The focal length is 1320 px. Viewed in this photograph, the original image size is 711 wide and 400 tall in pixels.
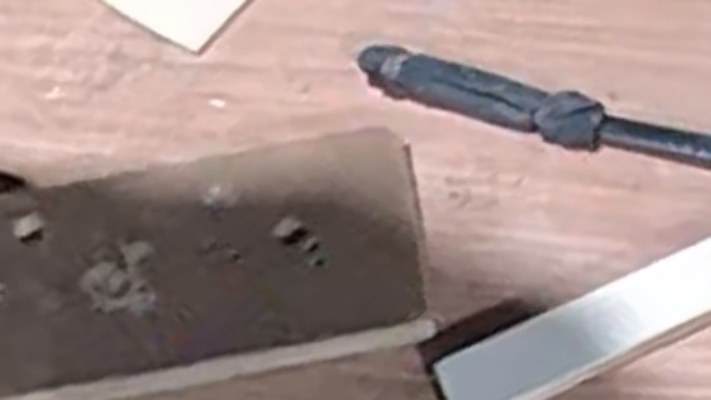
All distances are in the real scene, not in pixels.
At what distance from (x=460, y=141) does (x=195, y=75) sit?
0.417 feet

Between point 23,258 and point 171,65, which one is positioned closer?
point 23,258

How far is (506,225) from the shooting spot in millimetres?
548

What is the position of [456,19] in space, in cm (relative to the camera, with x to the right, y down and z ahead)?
(4.7, -8.4, 60.7)

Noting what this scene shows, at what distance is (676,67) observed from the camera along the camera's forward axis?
0.57 meters

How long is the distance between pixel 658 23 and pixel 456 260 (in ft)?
0.50

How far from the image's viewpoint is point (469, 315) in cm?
52.4

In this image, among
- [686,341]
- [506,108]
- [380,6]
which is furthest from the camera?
[380,6]

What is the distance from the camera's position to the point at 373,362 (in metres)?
0.52

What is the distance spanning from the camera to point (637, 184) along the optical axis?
0.55 meters

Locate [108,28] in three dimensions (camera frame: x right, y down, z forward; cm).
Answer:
(-11.5, -8.0, 62.9)

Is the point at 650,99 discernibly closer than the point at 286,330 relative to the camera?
No

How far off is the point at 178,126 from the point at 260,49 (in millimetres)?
54

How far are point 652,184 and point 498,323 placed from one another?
0.09 m

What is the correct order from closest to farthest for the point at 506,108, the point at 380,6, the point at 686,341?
the point at 686,341, the point at 506,108, the point at 380,6

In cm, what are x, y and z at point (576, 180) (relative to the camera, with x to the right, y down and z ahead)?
(9.4, -0.8, 55.4)

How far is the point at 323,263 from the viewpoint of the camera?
0.53m

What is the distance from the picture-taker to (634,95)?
568 millimetres

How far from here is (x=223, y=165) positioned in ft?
1.88

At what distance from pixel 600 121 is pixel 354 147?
0.347ft

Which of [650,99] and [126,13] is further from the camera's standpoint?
[126,13]

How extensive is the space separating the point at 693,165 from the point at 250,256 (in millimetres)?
186

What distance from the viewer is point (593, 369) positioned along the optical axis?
0.50 meters
